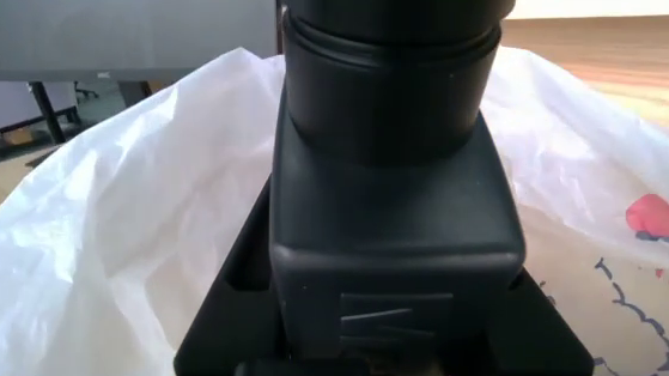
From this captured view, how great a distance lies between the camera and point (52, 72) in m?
0.548

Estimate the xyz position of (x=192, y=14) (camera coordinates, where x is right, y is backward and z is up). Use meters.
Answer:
(-0.172, -0.469, 0.209)

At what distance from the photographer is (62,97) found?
0.977m

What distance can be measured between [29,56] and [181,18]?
25.8 centimetres

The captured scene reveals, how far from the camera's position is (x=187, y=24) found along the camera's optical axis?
47.4 centimetres

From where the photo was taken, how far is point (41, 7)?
1.707 ft

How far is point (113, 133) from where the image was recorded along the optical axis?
4.68 inches

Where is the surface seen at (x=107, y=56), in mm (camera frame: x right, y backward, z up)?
(-305, -519, 176)

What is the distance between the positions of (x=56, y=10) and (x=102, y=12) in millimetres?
71

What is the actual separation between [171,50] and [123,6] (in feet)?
0.297

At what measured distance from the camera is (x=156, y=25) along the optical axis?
0.488 metres

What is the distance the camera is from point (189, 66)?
1.580 ft

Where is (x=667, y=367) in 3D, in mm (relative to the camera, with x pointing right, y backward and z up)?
(157, -184, -85)

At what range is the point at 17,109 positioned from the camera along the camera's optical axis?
0.881 metres

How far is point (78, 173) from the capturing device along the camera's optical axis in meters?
0.113
